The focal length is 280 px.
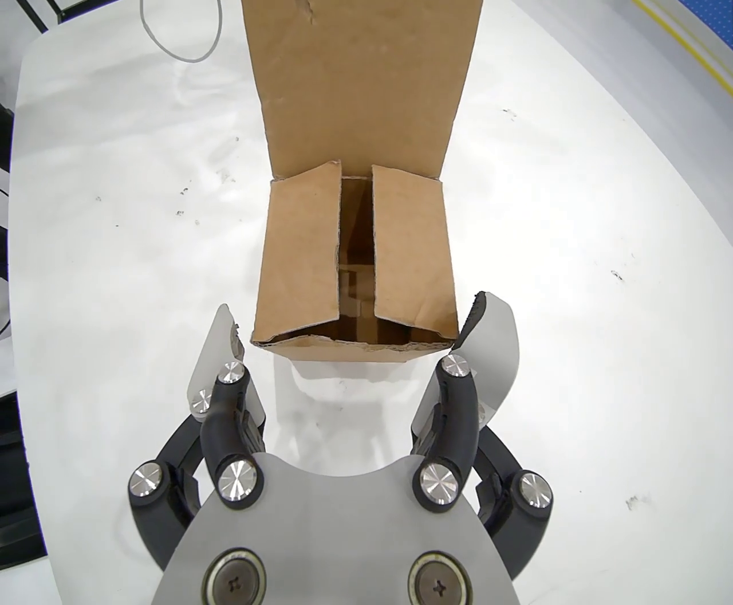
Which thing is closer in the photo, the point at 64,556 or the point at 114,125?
the point at 64,556

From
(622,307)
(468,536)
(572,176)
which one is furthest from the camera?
(572,176)

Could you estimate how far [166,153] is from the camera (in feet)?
0.79

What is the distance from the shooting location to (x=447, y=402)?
0.237 feet

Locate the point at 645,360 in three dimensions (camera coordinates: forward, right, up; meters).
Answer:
(0.190, 0.224, -0.044)

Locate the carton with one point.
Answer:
[296, 256]

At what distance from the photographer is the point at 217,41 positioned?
283mm

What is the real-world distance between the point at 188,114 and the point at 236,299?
19.5cm

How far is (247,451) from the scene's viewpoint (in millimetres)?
66

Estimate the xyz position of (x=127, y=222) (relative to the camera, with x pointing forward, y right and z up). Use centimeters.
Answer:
(22.0, -17.7, 6.3)

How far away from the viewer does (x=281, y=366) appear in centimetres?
18.9

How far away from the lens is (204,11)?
30.3 cm

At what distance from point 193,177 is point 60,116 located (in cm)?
17.9

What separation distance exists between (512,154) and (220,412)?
29.5cm

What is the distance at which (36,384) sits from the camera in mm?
185

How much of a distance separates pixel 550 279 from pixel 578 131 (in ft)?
0.55

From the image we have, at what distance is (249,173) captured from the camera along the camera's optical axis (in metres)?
0.23

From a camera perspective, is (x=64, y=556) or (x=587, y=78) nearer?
(x=64, y=556)
